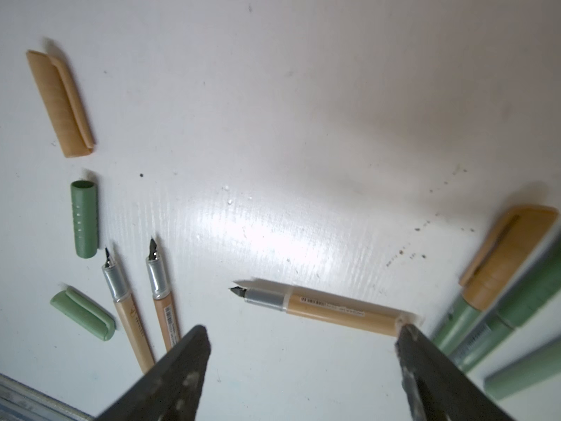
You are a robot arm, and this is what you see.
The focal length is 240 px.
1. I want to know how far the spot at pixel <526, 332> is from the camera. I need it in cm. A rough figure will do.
In this image, the depth of the spot at pixel <526, 332> is roughly 13 centimeters.
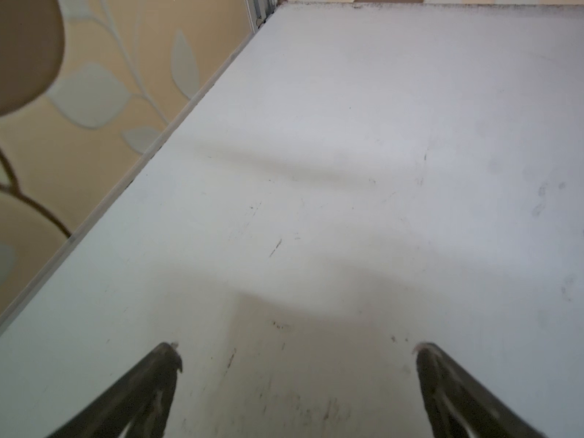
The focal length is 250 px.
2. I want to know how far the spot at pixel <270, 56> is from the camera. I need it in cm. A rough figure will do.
In this image, the depth of the spot at pixel <270, 56> is roughly 29 centimeters.
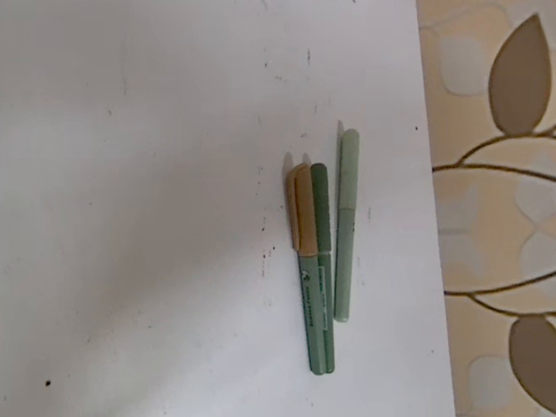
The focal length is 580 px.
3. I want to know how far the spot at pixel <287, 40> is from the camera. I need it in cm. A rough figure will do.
In this image, the depth of the spot at pixel <287, 40> is roughly 41 centimeters.
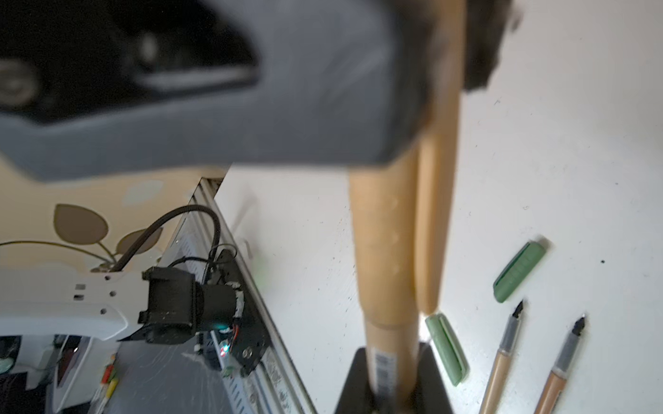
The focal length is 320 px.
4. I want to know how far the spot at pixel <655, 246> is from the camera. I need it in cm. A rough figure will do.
In this image, the depth of the spot at pixel <655, 246> is roughly 19 centimeters.
